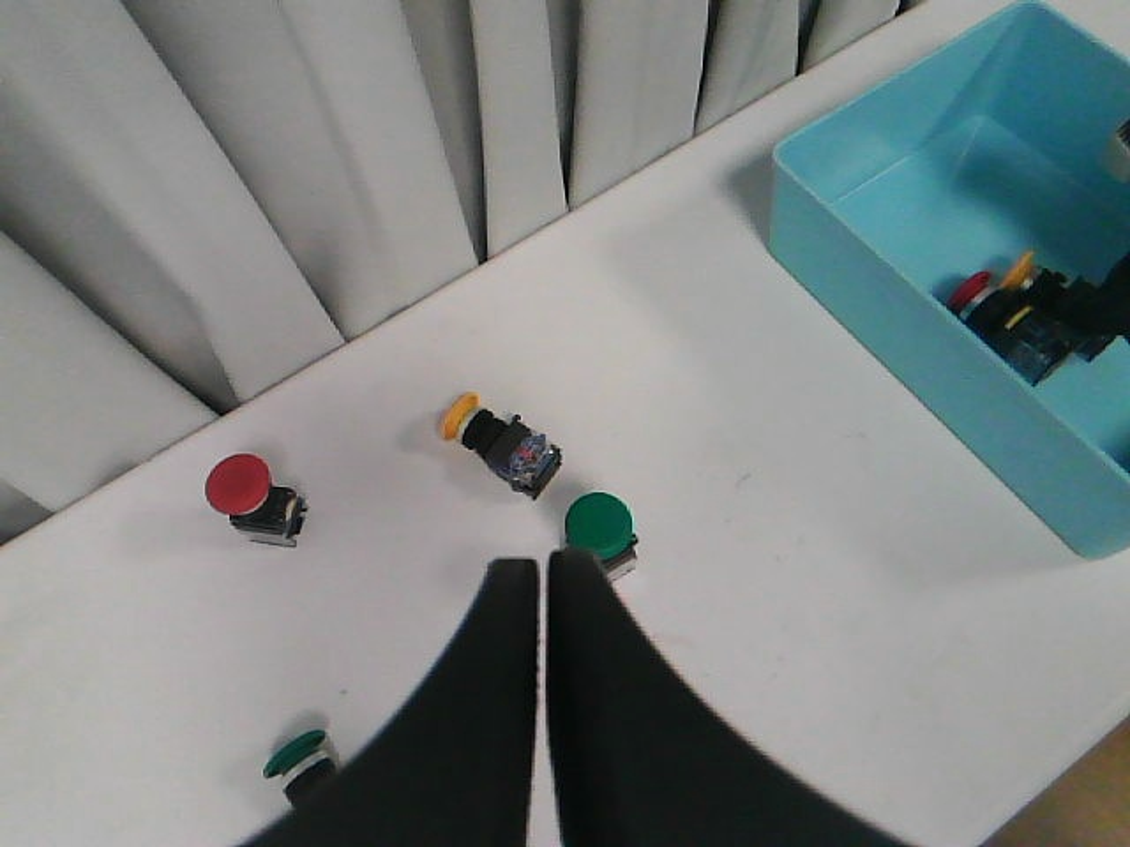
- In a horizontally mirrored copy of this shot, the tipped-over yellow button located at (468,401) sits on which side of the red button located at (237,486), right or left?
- Left.
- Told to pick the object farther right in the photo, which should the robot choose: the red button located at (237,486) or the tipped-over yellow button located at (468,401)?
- The tipped-over yellow button.
